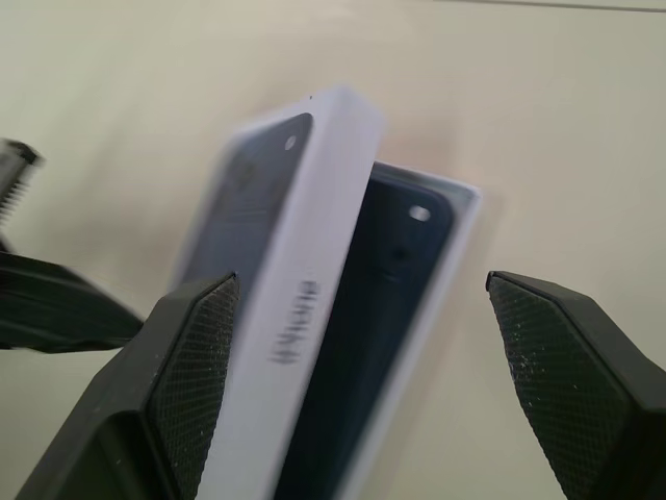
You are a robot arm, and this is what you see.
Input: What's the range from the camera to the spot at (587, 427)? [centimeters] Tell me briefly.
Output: Measured from the camera, the spot at (587, 427) is 6.5 cm away.
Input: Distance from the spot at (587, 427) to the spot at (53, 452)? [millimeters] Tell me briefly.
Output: A string stretched from the spot at (53, 452) to the spot at (587, 427) would measure 79 mm.
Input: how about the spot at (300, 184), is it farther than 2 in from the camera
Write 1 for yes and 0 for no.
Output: 1
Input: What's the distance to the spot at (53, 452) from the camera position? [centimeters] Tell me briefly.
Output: The range from the camera to the spot at (53, 452) is 5.4 cm.
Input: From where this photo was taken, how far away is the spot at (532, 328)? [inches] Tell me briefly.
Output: The spot at (532, 328) sits 3.2 in from the camera.
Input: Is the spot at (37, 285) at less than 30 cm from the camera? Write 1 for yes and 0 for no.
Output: 1
